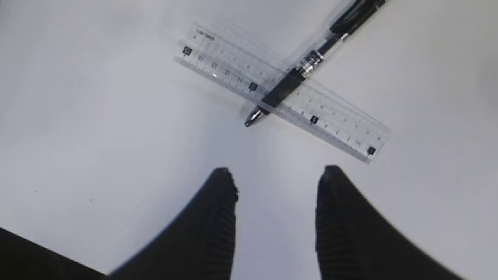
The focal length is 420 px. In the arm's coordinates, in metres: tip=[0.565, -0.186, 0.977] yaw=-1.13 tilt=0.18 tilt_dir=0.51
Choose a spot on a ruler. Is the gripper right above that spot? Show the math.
Ruler: pixel (242, 67)
Where the gripper would land: (271, 64)
Error right in the picture ≈ -0.020 m
Error up in the picture ≈ -0.003 m
Picture right, in the arm's axes = (cos(yaw), sin(yaw)) = (cos(-1.13), sin(-1.13)) = (0.427, -0.904)
Picture up, in the arm's axes = (-sin(yaw), cos(yaw)) = (0.904, 0.427)
Move = error right · picture right + error up · picture up = -0.020 · (0.427, -0.904) + (-0.003) · (0.904, 0.427) = (-0.011, 0.017) m
New position = tip + move = (0.565, -0.186) + (-0.011, 0.017) = (0.554, -0.169) m
Distance to move = √((-0.011)² + 0.017²) = 0.02025 m
Lined up (within 0.02 m)? 0.02025 ≥ 0.02, so no
